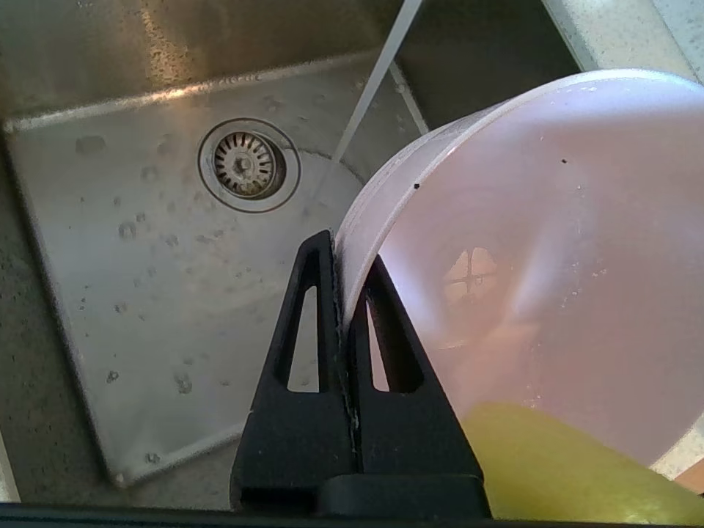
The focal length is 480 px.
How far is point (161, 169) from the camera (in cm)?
50.8
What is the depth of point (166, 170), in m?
0.51
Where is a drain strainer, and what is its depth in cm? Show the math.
Position in the image: (248, 156)
Opposite edges: (199, 165), (298, 165)
Size in the image = 298 − 199 = 99 px
True size ≈ 11.5 cm
Distance = focal length × true size / size in the image = 480 × 11.5 / 99 = 55.8 cm
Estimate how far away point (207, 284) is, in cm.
49.4
